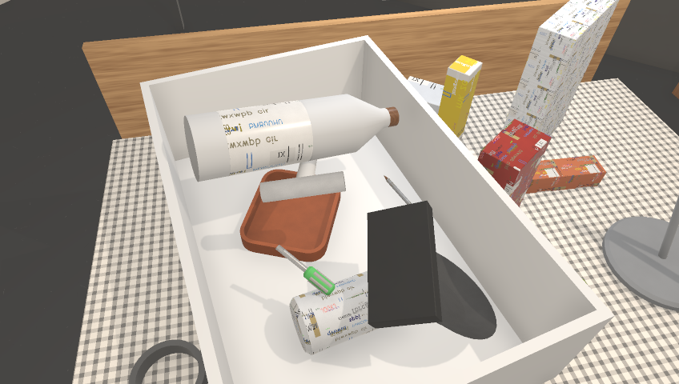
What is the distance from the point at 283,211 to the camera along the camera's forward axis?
77.9 cm

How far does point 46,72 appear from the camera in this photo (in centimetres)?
242.8

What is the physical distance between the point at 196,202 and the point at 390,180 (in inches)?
13.28

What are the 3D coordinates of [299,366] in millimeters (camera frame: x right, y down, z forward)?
(-53, 228, 607)

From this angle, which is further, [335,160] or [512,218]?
[335,160]

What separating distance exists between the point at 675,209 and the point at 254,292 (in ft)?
2.01

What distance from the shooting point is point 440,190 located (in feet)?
2.39

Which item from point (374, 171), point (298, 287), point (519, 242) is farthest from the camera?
point (374, 171)

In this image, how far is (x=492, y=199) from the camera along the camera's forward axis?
605 millimetres

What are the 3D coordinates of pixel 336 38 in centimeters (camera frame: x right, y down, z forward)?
(-0.6, -30.7, 93.1)

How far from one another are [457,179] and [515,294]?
175mm

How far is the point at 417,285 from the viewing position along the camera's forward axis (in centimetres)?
52.3

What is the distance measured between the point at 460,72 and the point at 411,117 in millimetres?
101

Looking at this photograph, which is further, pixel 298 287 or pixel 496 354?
pixel 298 287

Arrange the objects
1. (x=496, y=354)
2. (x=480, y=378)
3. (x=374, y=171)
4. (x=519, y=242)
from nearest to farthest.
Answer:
1. (x=480, y=378)
2. (x=519, y=242)
3. (x=496, y=354)
4. (x=374, y=171)

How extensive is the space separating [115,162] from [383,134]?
500 mm

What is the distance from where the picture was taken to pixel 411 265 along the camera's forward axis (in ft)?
1.76

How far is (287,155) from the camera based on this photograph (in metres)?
0.63

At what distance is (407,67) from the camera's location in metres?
1.02

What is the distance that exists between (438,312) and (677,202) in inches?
16.07

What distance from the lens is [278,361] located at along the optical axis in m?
0.61

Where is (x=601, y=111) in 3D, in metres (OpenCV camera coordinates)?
(0.553, -0.170, 0.981)

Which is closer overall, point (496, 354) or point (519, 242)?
point (519, 242)
